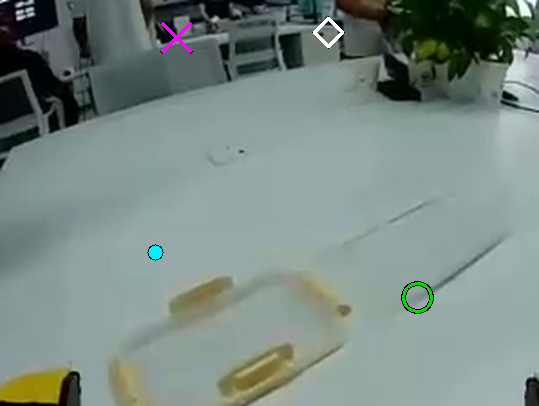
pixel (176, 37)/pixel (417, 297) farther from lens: pixel (176, 37)
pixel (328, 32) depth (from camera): 338.9 centimeters
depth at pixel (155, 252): 42.8 centimeters
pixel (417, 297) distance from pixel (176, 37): 552.5 centimeters
